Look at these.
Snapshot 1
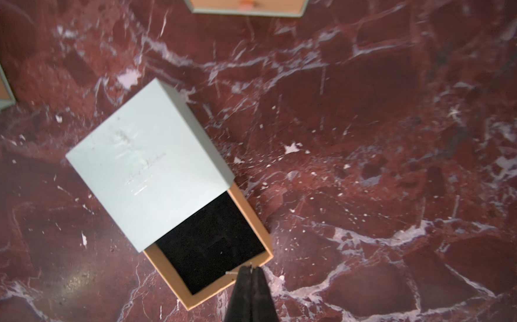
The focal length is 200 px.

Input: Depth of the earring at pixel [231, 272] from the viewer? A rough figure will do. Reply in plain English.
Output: Roughly 7 inches.
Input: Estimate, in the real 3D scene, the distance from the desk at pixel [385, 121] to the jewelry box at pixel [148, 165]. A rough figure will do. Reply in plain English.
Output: About 8 inches apart.
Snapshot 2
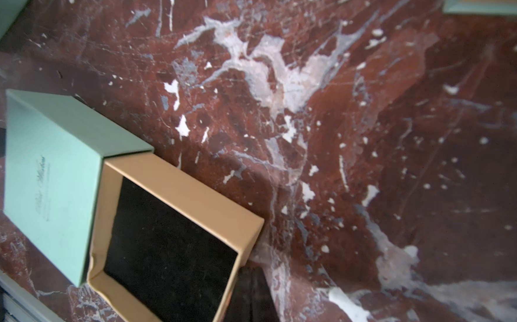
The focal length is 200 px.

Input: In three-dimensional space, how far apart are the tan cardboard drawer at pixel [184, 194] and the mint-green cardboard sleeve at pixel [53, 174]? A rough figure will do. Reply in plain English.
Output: Approximately 3 inches.
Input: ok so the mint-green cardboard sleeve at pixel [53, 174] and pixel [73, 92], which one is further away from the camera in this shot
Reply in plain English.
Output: Probably pixel [73, 92].
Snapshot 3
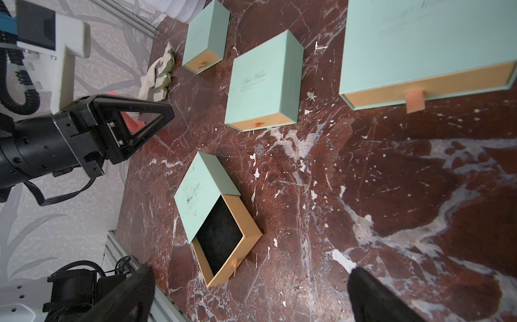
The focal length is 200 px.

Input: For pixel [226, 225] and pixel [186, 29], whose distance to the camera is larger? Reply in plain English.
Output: That would be pixel [186, 29].
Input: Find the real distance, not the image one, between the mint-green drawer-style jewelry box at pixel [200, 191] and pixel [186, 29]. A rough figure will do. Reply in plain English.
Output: Close to 18 inches.
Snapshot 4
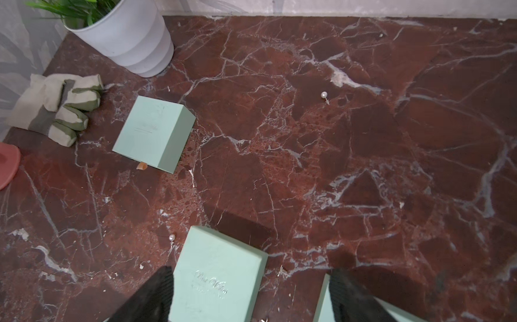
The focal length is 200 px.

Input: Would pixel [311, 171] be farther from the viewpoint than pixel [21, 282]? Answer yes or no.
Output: no
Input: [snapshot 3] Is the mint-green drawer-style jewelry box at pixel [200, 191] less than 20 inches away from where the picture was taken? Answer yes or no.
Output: yes
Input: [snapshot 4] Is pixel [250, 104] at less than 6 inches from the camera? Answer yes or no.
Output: no
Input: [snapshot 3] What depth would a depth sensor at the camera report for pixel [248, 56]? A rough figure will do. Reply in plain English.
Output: I'd estimate 10 inches.
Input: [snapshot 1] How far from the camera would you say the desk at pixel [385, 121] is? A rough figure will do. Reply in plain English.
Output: Looks like 7 inches.
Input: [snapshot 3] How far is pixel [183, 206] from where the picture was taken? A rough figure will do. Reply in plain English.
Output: Approximately 12 inches.
